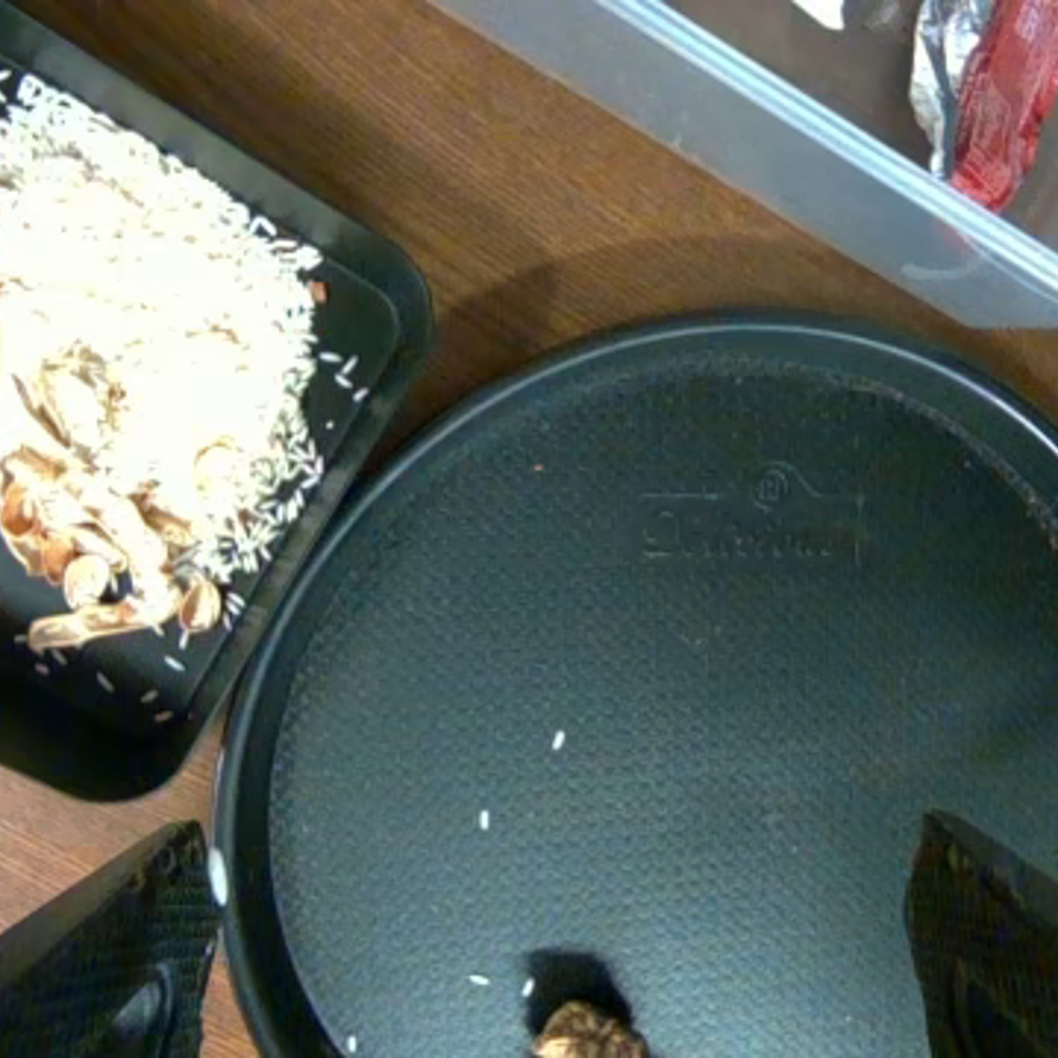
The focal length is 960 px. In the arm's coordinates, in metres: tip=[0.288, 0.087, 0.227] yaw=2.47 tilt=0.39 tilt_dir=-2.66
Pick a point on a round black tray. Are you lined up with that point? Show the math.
Round black tray: pixel (739, 562)
Where the gripper would land: (450, 561)
Error right in the image: about 0.103 m
Error up in the image: about -0.001 m
Image right, in the arm's axes = (cos(yaw), sin(yaw)) = (cos(2.47), sin(2.47)) = (-0.783, 0.622)
Image up, in the arm's axes = (-sin(yaw), cos(yaw)) = (-0.622, -0.783)
Move = error right * image right + error up * image up = 0.103 * (-0.783, 0.622) + (-0.001) * (-0.622, -0.783) = (-0.080, 0.065) m
New position = tip + move = (0.288, 0.087) + (-0.080, 0.065) = (0.208, 0.152) m
Distance to move = sqrt((-0.080)^2 + 0.065^2) = 0.103 m
Lined up (within 0.02 m)? 0.103 >= 0.02, so no
